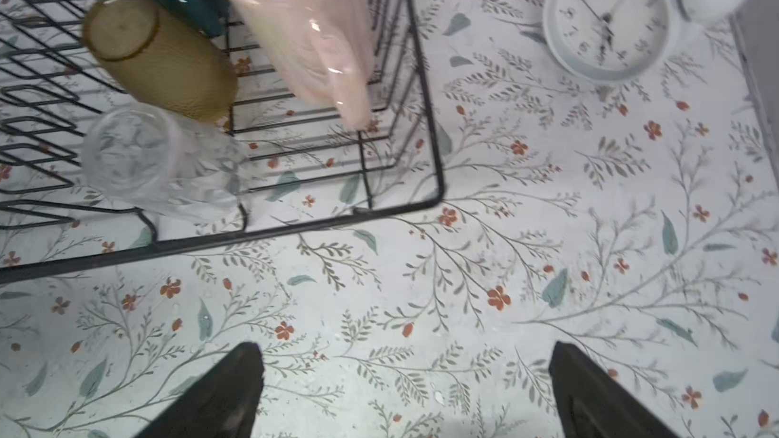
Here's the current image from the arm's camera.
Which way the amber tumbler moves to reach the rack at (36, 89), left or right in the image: left.
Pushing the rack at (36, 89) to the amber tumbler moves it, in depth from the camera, closer
